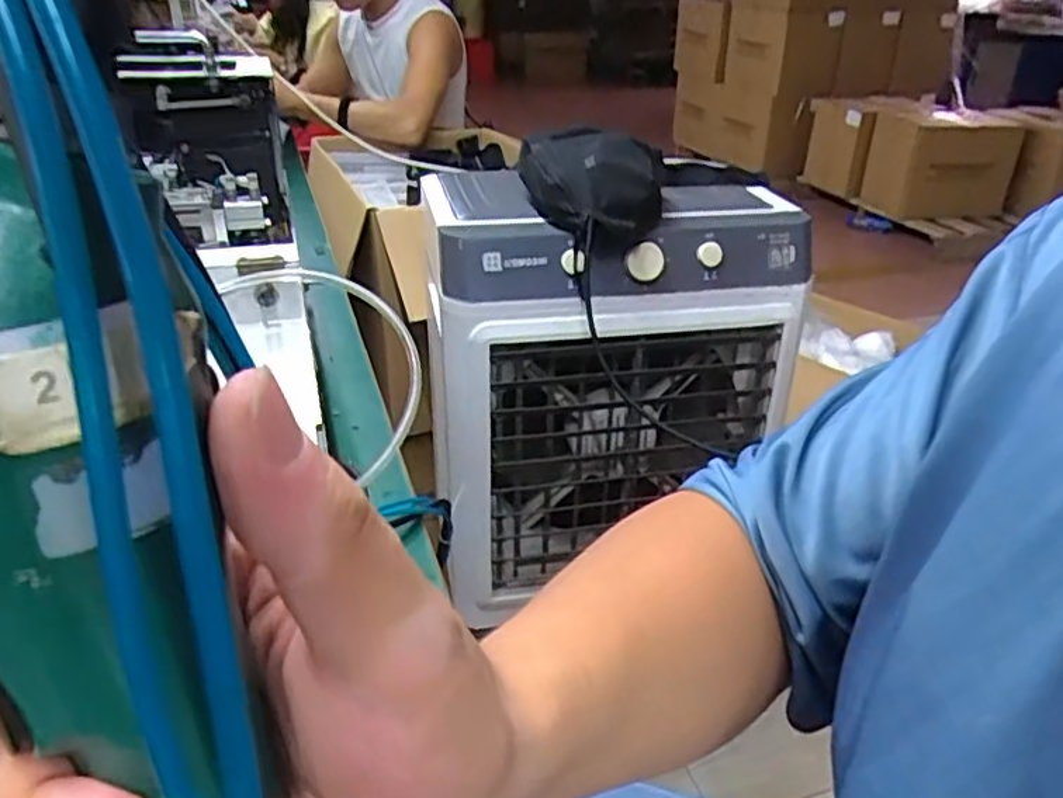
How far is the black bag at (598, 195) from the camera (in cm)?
86.0
